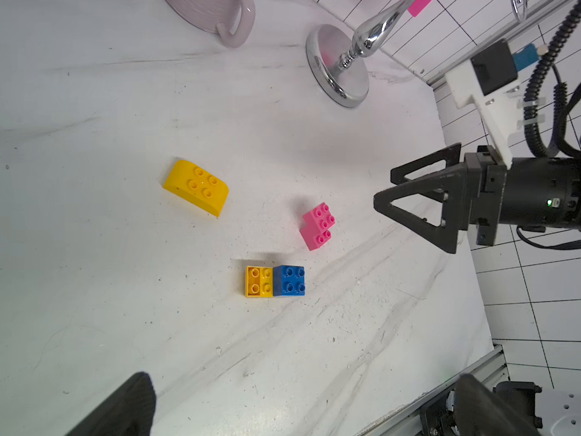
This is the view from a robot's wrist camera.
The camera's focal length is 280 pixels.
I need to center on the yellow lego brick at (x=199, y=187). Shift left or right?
Left.
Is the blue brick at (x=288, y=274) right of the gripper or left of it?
Left.
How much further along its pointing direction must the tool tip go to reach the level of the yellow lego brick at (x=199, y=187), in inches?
Around 8.7 in.
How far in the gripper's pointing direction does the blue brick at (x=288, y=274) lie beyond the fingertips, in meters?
Around 0.200 m.
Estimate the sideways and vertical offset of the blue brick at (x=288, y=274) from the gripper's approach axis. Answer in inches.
Left by 0.8 in, down by 3.9 in.
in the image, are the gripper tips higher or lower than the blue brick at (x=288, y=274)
Lower.
